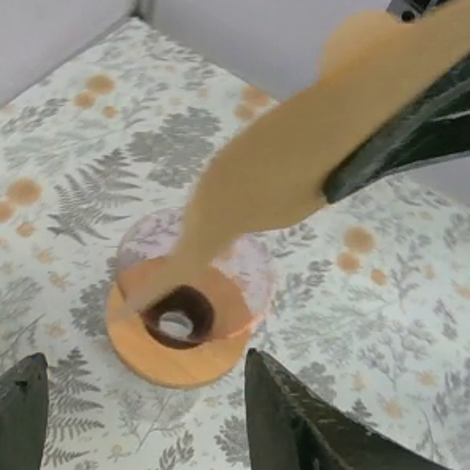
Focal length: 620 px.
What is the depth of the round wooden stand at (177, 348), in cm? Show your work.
True size ≈ 10.5 cm
Opposite edges: (107, 325), (232, 367)
Size in pixels = √((232 - 107)² + (367 - 325)²) = 132 px
Distance from the camera = focal length · true size / size in pixels = 620 · 10.5 / 132 = 49.3 cm
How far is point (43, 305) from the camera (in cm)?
66.9
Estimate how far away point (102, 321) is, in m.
0.667
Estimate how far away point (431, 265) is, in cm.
75.7
